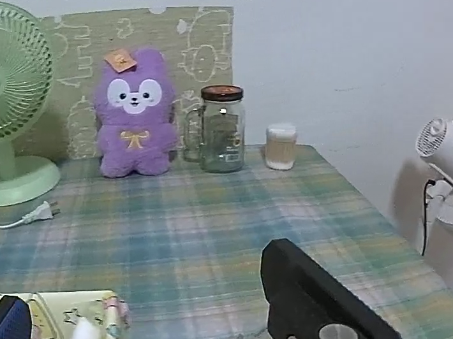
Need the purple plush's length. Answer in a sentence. From one end to the other, the purple plush is roughly 18.1 cm.
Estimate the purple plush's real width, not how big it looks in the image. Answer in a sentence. The purple plush is roughly 12.6 cm across.
